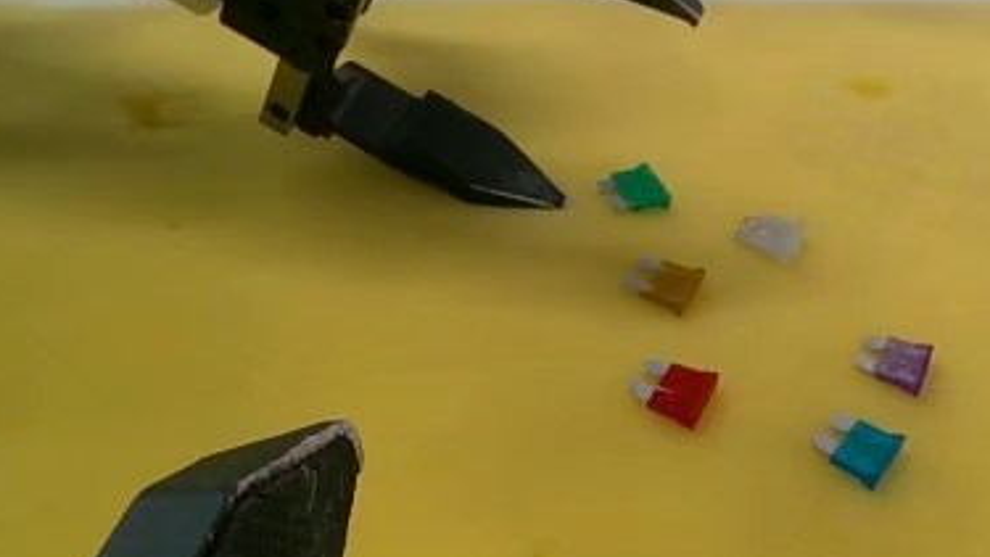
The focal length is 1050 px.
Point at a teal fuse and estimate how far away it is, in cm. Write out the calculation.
Pixel: (856, 444)
Edges: (829, 424), (890, 465)
Apparent span = √((890 - 829)² + (465 - 424)²) = 73 px
True span ≈ 1.8 cm
Depth = focal length · true span / apparent span = 1050 · 1.8 / 73 = 25.9 cm
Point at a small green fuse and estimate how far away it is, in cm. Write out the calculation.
Pixel: (632, 191)
Edges: (597, 187), (663, 187)
Apparent span = 663 - 597 = 66 px
True span ≈ 2.0 cm
Depth = focal length · true span / apparent span = 1050 · 2.0 / 66 = 31.8 cm
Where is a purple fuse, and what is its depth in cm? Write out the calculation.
Pixel: (896, 362)
Edges: (865, 344), (925, 372)
Apparent span = √((925 - 865)² + (372 - 344)²) = 66 px
True span ≈ 1.7 cm
Depth = focal length · true span / apparent span = 1050 · 1.7 / 66 = 27.0 cm
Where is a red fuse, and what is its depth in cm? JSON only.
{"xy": [679, 392], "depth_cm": 25.5}
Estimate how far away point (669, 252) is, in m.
0.304
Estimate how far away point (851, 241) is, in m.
0.325
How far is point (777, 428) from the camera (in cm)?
25.7
